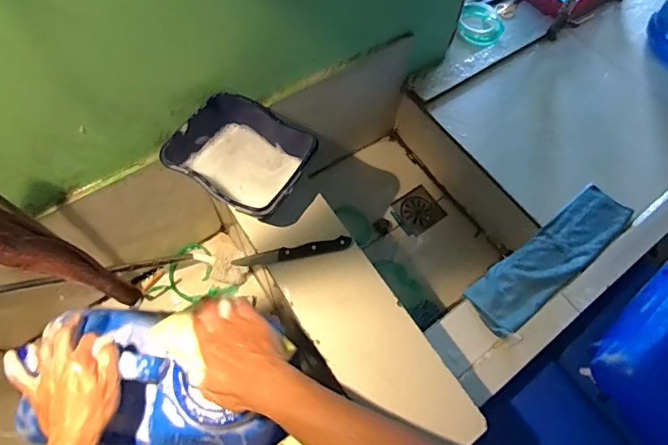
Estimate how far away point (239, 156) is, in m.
0.654
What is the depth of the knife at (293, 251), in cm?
66.9
